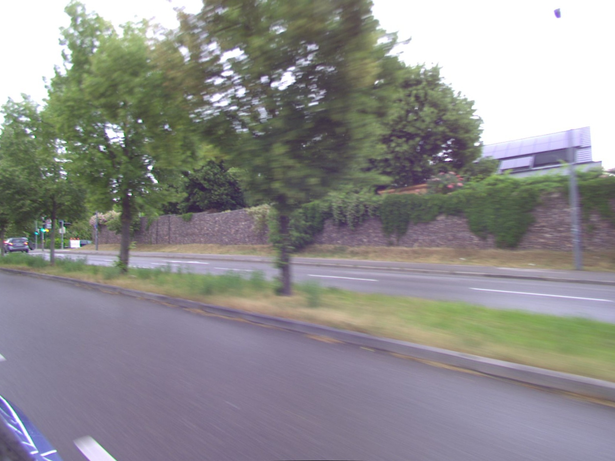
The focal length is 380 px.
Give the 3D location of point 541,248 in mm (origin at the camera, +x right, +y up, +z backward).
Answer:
(10708, -791, -17117)

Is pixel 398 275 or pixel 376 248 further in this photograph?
pixel 376 248

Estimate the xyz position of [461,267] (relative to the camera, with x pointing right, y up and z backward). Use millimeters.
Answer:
(6548, -1515, -16084)

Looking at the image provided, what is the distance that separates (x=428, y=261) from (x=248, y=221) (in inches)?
640

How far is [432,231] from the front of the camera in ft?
68.3

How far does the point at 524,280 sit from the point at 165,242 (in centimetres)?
3398

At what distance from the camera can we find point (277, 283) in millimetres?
9417

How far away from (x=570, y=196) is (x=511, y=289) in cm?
947

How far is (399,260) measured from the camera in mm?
20396

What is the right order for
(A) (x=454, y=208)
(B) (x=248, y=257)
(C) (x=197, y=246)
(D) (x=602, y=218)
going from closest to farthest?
(D) (x=602, y=218), (A) (x=454, y=208), (B) (x=248, y=257), (C) (x=197, y=246)

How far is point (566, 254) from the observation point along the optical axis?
635 inches

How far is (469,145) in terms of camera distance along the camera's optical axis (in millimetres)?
22718

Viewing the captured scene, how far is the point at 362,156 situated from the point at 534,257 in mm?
13291

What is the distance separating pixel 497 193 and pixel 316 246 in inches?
467

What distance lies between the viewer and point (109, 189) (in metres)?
13.2

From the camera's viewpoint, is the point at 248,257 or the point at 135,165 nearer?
the point at 135,165

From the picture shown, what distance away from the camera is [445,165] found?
22603mm

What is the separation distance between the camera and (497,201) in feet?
60.1

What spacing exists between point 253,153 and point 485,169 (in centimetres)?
2093

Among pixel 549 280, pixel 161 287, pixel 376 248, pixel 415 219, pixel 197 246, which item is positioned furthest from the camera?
pixel 197 246

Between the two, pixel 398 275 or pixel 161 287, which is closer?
pixel 161 287

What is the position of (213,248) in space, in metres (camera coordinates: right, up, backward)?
(-7.95, -1.50, -32.96)

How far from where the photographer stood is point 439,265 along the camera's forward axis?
56.4 ft
